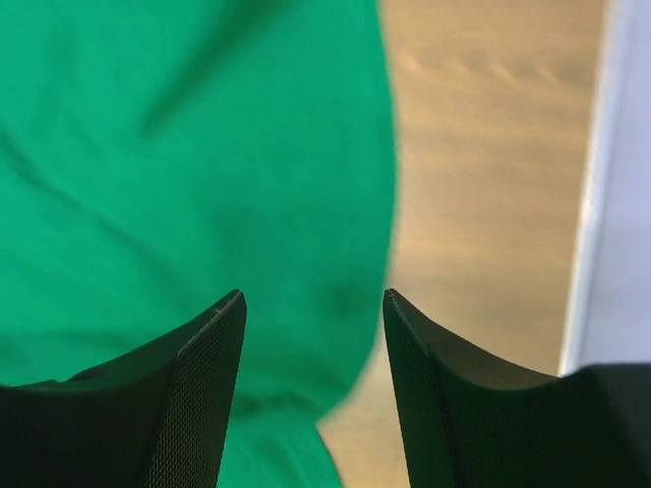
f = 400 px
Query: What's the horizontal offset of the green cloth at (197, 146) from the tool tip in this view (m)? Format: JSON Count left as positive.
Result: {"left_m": 0.064}
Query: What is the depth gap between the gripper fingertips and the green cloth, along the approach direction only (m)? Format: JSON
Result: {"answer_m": 0.100}
